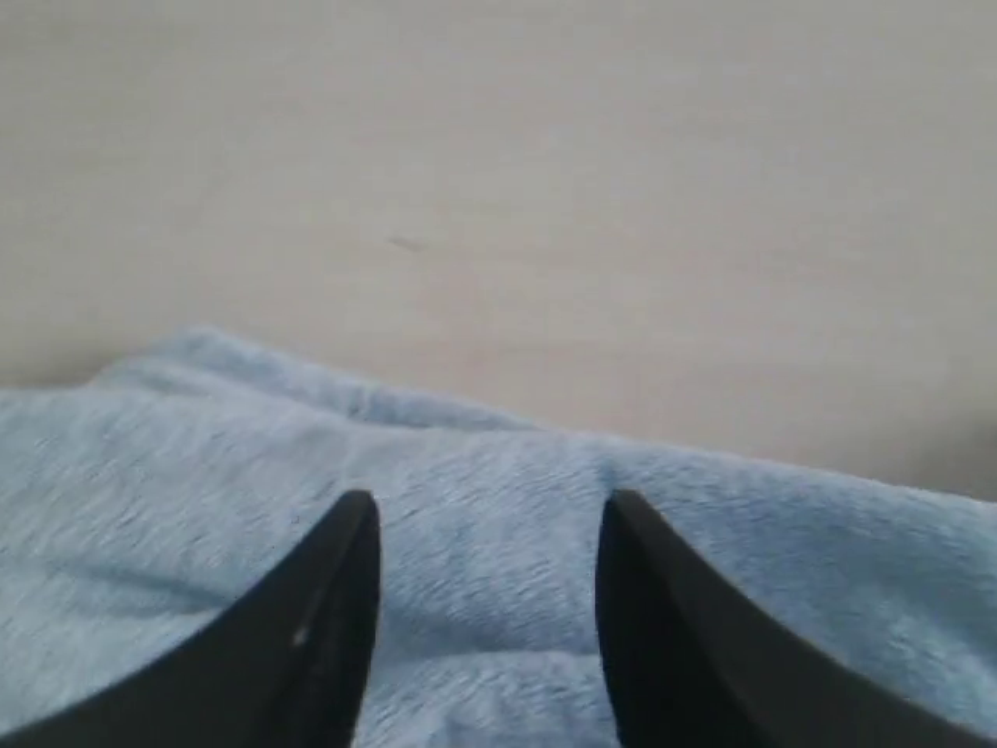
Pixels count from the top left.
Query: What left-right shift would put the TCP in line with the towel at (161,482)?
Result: left 106 millimetres
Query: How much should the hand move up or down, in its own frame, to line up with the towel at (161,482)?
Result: down 56 millimetres
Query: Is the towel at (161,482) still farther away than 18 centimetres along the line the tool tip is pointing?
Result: no
